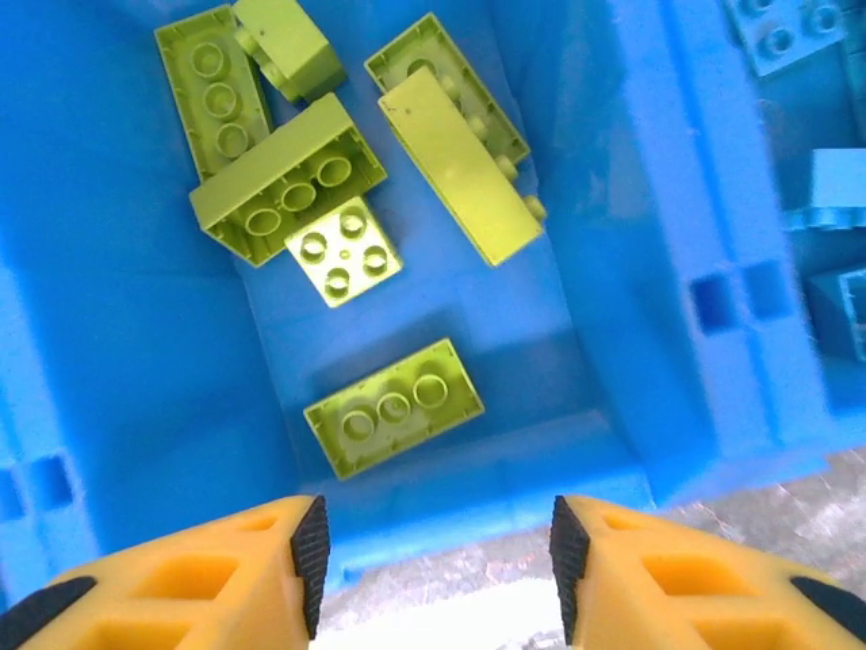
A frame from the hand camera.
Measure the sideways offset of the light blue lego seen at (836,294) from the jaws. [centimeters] right 14.2 cm
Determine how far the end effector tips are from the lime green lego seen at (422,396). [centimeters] 11.2 cm
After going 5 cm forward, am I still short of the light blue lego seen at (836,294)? yep
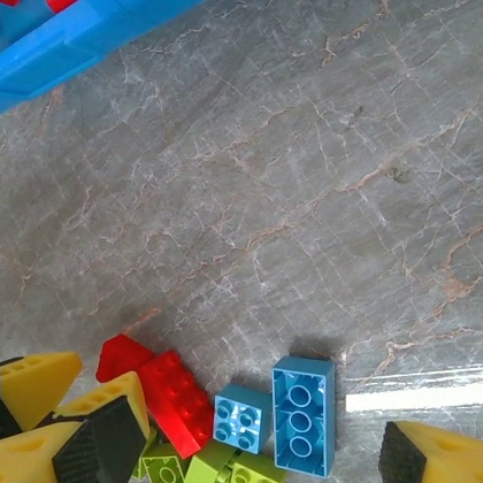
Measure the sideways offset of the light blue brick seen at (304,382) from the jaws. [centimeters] right 3.8 cm
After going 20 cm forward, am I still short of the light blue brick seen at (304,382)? nope
